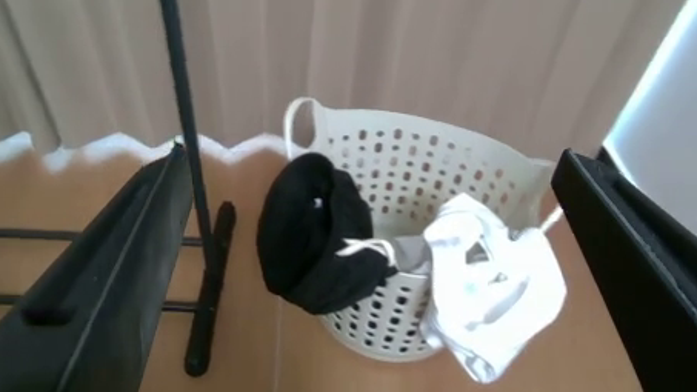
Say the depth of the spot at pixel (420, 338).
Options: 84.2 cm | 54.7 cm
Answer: 84.2 cm
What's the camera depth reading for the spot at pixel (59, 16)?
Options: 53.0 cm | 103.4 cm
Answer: 103.4 cm
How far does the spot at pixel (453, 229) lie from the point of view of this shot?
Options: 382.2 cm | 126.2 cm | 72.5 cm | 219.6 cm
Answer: 72.5 cm
